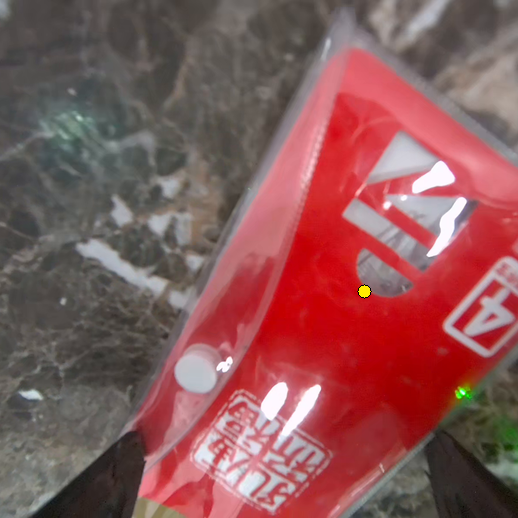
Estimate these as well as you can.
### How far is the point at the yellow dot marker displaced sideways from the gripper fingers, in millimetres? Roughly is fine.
22 mm to the right

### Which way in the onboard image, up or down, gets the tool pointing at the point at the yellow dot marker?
up

